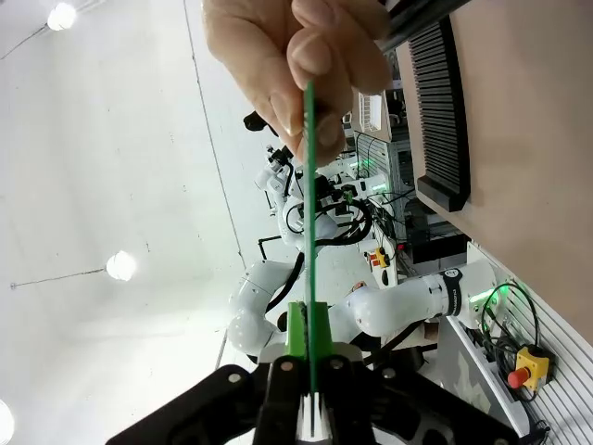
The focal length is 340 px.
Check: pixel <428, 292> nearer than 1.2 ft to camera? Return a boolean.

false

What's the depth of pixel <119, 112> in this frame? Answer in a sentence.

It's about 14.0 ft away.

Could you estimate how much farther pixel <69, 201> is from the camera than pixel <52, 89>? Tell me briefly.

Close to 2.3 ft.

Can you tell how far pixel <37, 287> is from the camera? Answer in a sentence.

Pixel <37, 287> sits about 12.7 ft away.

